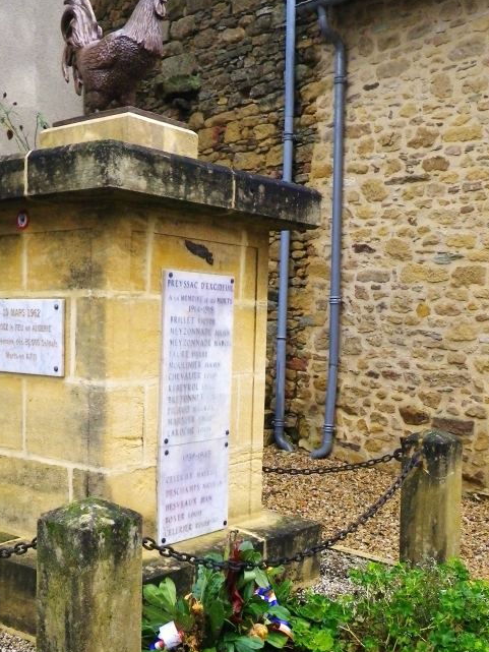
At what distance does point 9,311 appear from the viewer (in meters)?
3.29

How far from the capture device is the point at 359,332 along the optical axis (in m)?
7.53

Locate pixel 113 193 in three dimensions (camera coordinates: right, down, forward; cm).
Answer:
(-46, -46, 282)

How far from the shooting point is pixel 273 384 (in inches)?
326

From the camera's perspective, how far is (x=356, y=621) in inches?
114

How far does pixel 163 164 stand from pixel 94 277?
1.62 ft

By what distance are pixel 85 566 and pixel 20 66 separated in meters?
5.67

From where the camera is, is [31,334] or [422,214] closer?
[31,334]

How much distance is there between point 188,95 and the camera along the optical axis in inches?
360

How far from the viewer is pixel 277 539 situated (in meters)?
3.55

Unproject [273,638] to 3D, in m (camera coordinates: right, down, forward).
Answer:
(0.10, 1.07, 2.75)

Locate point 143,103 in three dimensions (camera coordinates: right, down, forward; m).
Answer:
(-1.21, -2.66, 9.75)

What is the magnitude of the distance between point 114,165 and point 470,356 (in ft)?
15.5

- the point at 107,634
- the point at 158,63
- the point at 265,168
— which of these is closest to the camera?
the point at 107,634

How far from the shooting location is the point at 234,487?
12.1 feet

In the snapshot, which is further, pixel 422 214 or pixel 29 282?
pixel 422 214

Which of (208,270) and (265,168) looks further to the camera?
(265,168)

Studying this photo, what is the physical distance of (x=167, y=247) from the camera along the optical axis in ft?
10.5

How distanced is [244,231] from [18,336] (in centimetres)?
109

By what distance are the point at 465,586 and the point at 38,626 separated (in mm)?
1561

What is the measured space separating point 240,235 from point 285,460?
4.30 m

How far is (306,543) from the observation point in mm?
3729

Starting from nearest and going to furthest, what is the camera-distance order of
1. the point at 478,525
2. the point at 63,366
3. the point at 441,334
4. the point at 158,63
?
1. the point at 63,366
2. the point at 158,63
3. the point at 478,525
4. the point at 441,334
